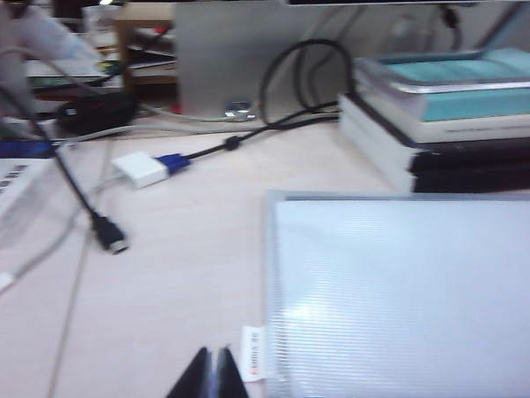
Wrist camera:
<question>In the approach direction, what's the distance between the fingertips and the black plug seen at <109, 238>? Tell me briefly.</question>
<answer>Estimated 225 millimeters.</answer>
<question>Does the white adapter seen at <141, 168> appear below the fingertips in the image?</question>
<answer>No.</answer>
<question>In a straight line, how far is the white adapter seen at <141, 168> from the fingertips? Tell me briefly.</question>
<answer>384 millimeters, roughly.</answer>
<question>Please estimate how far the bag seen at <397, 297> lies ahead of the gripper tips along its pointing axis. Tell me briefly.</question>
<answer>168 millimeters ahead.</answer>
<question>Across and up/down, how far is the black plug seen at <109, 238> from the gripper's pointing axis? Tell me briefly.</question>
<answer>Move the gripper 119 millimeters left and 119 millimeters down.</answer>
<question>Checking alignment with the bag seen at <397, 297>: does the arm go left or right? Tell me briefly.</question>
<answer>Going by the photo, right.</answer>
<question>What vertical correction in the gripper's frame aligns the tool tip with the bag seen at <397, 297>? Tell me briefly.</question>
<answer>The gripper should go 132 millimeters down.</answer>
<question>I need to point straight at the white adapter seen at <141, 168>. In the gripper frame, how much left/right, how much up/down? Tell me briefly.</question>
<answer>Go 121 millimeters left and 109 millimeters down.</answer>
